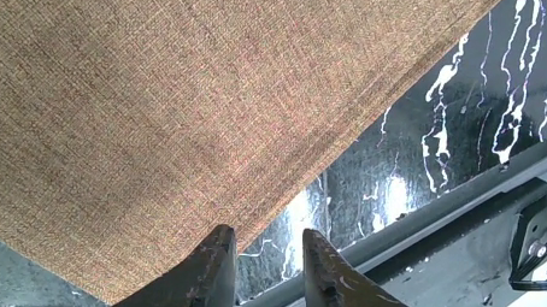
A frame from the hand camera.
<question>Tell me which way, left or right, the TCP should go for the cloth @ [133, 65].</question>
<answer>left</answer>
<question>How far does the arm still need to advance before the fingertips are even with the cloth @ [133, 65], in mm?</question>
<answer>39 millimeters</answer>
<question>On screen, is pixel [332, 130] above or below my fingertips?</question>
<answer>above</answer>
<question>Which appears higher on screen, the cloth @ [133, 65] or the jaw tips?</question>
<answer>the cloth @ [133, 65]</answer>
